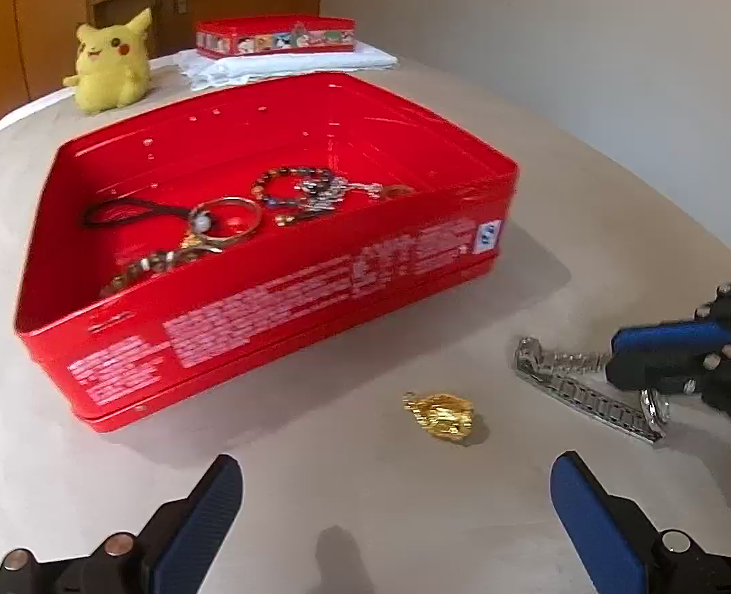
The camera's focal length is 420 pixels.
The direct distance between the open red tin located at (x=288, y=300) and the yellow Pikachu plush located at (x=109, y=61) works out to 565 mm.
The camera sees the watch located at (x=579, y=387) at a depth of 181 mm.
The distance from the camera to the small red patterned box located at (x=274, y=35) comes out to 586 mm.
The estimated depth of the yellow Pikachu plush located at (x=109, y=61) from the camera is 447 mm.
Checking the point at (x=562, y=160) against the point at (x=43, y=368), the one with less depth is the point at (x=43, y=368).
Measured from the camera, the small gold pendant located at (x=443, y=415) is 165 mm away.
